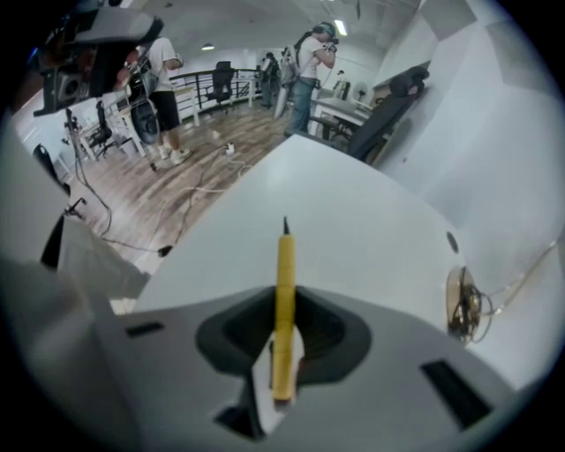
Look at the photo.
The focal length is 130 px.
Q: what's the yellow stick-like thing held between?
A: the gripper's dark fingers
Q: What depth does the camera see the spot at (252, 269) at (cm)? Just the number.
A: 12.9
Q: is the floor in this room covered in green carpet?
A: no, it's a wood-look floor in brown and grey tones.
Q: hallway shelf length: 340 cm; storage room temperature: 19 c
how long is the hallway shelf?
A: the hallway shelf is 340 cm long.
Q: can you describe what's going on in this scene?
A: a gripper is holding a thin yellow tool with a dark tip above a white table. behind it is a bright room with a wood-look floor, where a few people are standing near desks, chairs and equipment. some cables run across the floor.
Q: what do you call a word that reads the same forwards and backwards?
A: a palindrome
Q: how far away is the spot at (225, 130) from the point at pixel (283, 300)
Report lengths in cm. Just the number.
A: 274.5
